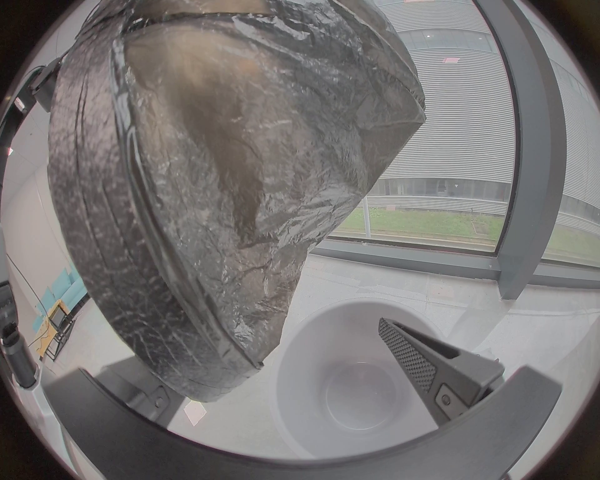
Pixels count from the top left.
| more distant: the surface at (266,371) or the surface at (387,357) | The surface at (266,371) |
| the surface at (267,365) depth from viewpoint | 38.4 centimeters |
| distance the surface at (266,371) to the surface at (267,365) | 1.9 centimeters |
